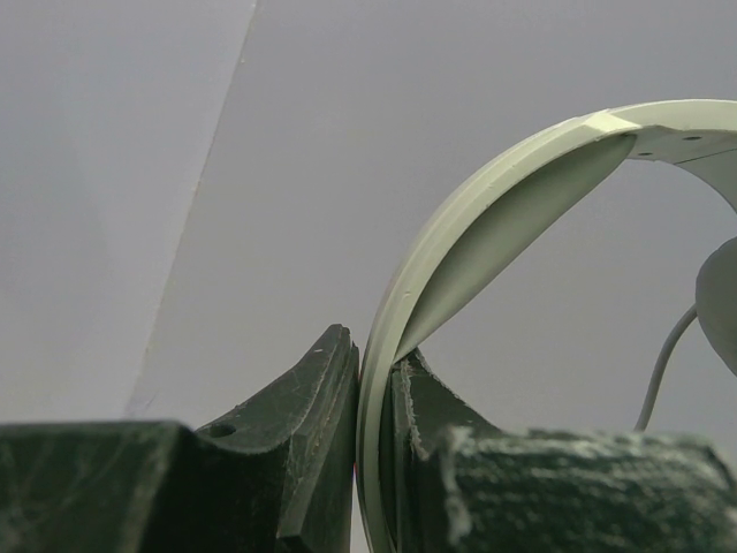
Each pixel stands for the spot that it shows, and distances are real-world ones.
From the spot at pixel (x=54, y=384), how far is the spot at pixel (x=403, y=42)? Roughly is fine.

49 cm

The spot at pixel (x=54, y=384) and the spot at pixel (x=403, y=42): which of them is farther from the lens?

The spot at pixel (x=54, y=384)

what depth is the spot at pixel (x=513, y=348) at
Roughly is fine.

50 cm

